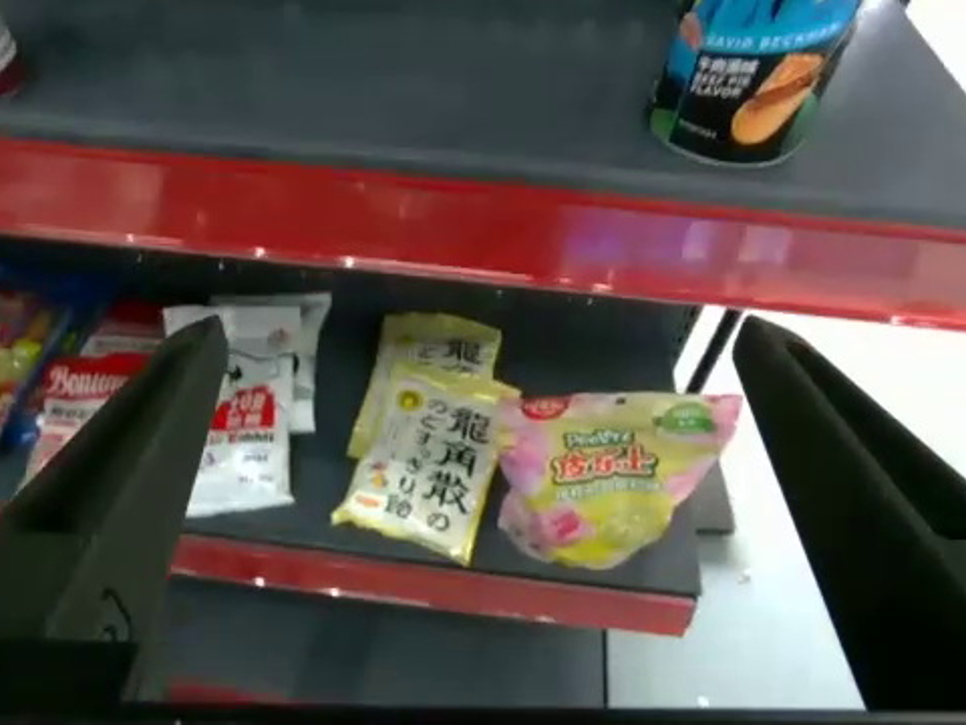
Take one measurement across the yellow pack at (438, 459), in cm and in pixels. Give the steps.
Physical size ≈ 11.8 cm
Endpoints: (373, 439), (490, 476)
Apparent size = √((490 - 373)² + (476 - 439)²) = 123 px
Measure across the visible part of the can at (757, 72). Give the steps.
Physical size ≈ 5.9 cm
Endpoints: (670, 45), (822, 93)
Apparent size = √((822 - 670)² + (93 - 45)²) = 159 px
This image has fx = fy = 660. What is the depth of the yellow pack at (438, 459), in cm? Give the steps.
Distance = focal length · physical size / apparent size = 660 · 11.8 / 123 = 63.3 cm
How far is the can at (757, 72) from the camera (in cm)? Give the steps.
Distance = focal length · physical size / apparent size = 660 · 5.9 / 159 = 24.5 cm
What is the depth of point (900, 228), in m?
0.25
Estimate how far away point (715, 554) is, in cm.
111.9
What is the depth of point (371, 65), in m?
0.32
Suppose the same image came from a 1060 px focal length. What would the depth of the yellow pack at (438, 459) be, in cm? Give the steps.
Distance = focal length · physical size / apparent size = 1060 · 11.8 / 123 = 101.7 cm
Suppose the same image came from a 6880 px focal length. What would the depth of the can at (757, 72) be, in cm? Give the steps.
Distance = focal length · physical size / apparent size = 6880 · 5.9 / 159 = 255.3 cm
